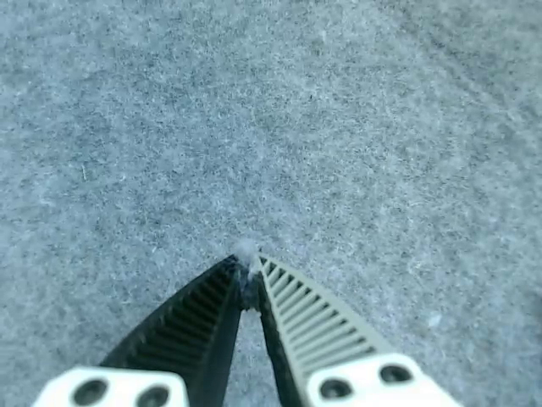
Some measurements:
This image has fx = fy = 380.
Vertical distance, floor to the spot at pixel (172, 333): 0.08 m.
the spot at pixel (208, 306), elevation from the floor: 0.06 m.
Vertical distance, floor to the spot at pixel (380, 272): 0.00 m.
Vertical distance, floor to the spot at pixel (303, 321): 0.07 m.
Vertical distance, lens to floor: 0.17 m.
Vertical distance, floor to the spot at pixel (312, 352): 0.08 m.
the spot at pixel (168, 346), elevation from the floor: 0.08 m.
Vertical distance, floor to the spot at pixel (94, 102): 0.00 m.
